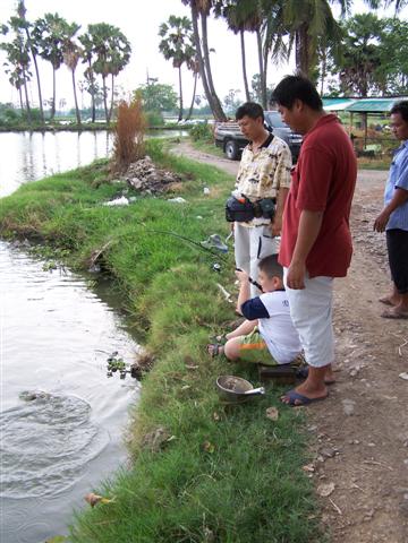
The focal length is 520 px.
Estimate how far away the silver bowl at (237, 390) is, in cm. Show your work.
Edges: (216, 386), (265, 393)
Physical span ≈ 33.3 cm
Apparent span = √((265 − 216)² + (393 − 386)²) = 49 px
Depth = focal length × physical span ÷ apparent span = 520 × 33.3 ÷ 49 = 353.4 cm
